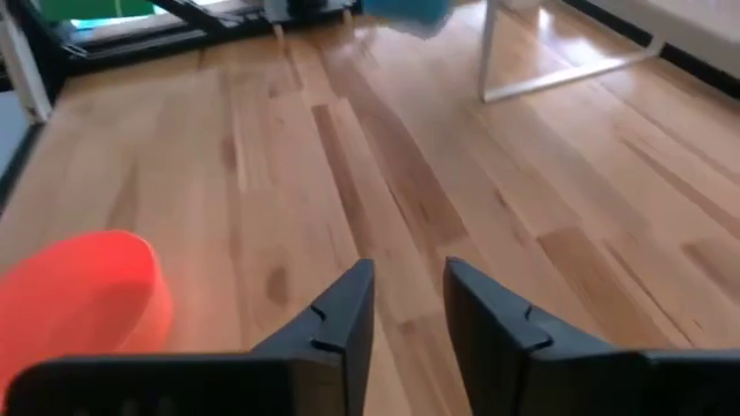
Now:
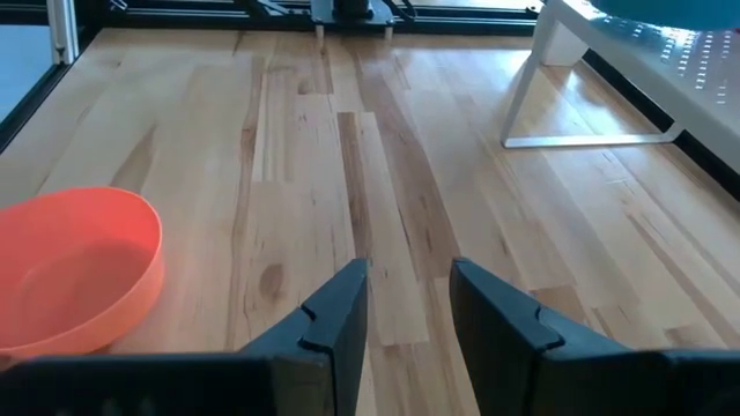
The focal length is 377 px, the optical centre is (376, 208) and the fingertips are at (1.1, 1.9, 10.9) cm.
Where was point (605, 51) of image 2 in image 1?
out of view
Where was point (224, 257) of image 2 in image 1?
[227, 272]
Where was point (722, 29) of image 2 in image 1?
out of view
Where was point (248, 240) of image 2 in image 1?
[246, 252]
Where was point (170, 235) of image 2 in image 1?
[170, 263]
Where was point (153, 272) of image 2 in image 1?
[157, 303]
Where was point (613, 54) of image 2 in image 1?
out of view
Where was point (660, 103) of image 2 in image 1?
[634, 20]
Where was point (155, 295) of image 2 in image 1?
[166, 323]
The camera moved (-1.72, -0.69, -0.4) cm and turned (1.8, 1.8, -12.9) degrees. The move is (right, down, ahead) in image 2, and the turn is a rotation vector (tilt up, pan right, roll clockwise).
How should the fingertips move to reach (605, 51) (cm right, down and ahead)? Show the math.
In image 1: out of view, so can't triangulate
Depth by eye ≈ 26.3 cm
Right of the camera ≈ 16.2 cm
Down from the camera ≈ -11.1 cm
Offset = (right, down, depth) - fingertips = (16.2, -11.1, 26.3) - (1.1, 1.9, 10.9) = (15.1, -13.0, 15.4) cm
Between the fingers? no
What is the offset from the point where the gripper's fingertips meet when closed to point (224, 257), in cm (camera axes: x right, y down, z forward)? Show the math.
In image 1: (227, 272)
Lens distortion: small
With the camera's turn undone = (227, 272) rotated by (-1.8, -1.8, 12.9) degrees = (200, 248)
Disparity in x = 200 - 224 = -24 px
Pixels from centre = 200 - 376 = -176 px
Depth = (focal length · move right - pixels from centre · move ahead) / disparity = (377 · (-1.72) - (-176) · (-0.4)) / (-24) = (-648.44 - 70.4) / (-24) = -718.84 / (-24) = 30.0 cm
Right of the camera = (x - centre x) · depth / focal length = (224 - 376) · 30.0 / 377 = -12.1 cm
Down from the camera = (y - centre y) · depth / focal length = (257 - 208) · 30.0 / 377 = 3.9 cm
Offset = (right, down, depth) - fingertips = (-12.1, 3.9, 30.0) - (1.1, 1.9, 10.9) = (-13.2, 2.0, 19.1) cm
Between the fingers? no
